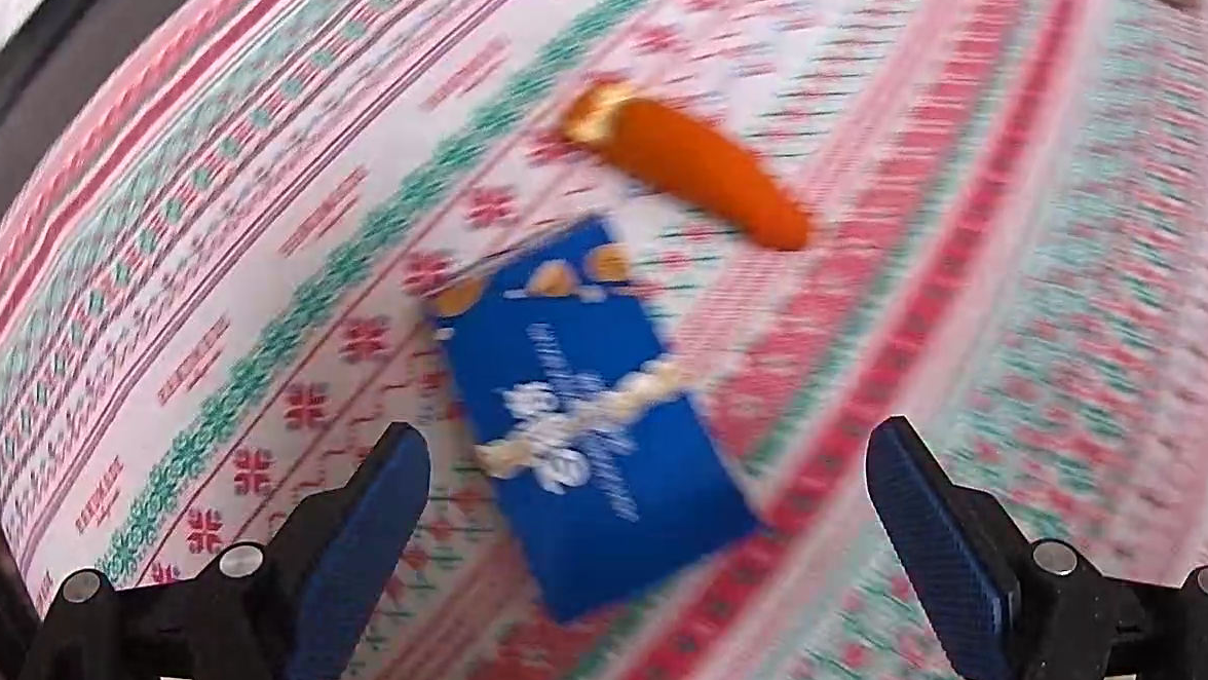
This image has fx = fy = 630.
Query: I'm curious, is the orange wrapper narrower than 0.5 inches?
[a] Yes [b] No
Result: [b] No
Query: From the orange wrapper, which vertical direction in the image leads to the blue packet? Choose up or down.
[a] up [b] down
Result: [b] down
